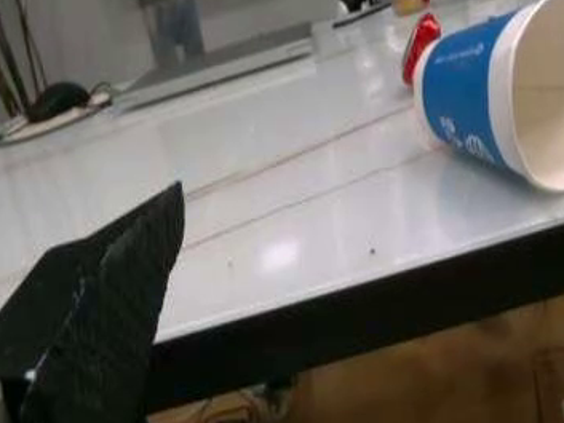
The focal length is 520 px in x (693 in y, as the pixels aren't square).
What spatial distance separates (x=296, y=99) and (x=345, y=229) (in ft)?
0.951

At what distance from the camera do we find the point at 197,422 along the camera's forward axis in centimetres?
154.5

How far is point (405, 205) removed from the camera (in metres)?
0.321

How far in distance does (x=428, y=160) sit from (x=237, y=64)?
466mm

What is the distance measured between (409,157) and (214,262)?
152 millimetres

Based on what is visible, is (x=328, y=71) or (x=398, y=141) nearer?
(x=398, y=141)

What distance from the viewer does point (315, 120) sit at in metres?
0.505

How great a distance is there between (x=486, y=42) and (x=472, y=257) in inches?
3.61

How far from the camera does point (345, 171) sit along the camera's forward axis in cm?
39.1

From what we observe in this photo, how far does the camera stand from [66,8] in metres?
2.625

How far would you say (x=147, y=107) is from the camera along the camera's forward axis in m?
0.792

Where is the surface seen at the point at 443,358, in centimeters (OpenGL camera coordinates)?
(46.4, -31.5, -143.0)

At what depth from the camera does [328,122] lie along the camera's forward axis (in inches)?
19.45

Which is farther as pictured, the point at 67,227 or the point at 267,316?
the point at 67,227

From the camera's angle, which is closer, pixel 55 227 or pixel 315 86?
pixel 55 227

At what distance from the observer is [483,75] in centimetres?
27.1

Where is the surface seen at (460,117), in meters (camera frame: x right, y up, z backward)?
(0.109, 0.043, -0.300)
